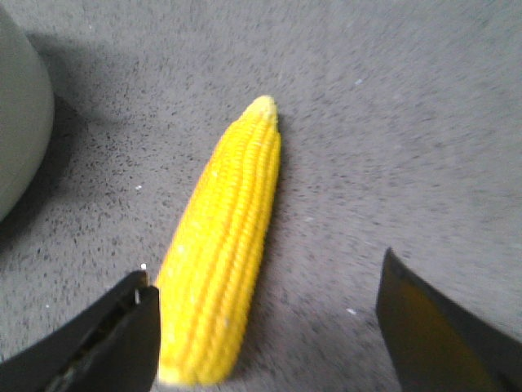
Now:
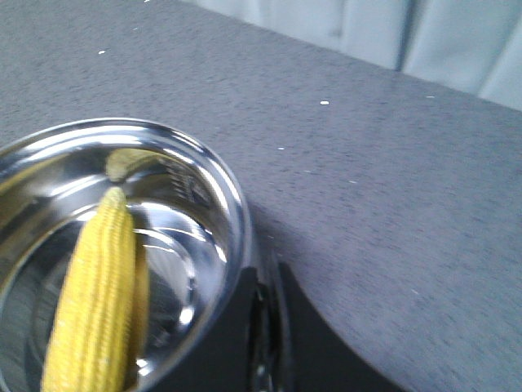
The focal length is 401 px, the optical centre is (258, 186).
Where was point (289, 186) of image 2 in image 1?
[79, 13]
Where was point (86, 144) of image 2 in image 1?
out of view
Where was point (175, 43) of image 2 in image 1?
out of view
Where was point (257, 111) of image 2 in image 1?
out of view
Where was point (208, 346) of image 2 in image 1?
on the gripper
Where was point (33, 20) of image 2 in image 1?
out of view
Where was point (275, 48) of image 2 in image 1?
out of view
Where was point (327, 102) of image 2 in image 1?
out of view
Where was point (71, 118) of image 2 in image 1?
out of view
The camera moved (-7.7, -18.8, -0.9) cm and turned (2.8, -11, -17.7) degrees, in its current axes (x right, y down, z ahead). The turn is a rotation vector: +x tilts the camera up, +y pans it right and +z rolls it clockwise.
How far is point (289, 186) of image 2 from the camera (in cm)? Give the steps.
Same point in image 1: (79, 13)
Lens distortion: small
With the camera's turn undone = (79, 13) rotated by (-2.8, 11, 17.7) degrees = (219, 12)
Disparity in y = 12 - 186 = -174 px
Pixels from centre = 12 - 186 = -174 px
Depth = (focal length * move down - pixels from centre * move ahead) / disparity = (401 * (-18.8) - (-174) * (-0.9)) / (-174) = (-7538.8 - 156.6) / (-174) = -7695.4 / (-174) = 44.2 cm
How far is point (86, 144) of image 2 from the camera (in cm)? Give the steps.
Same point in image 1: out of view, so can't triangulate
Depth by eye: about 33.1 cm
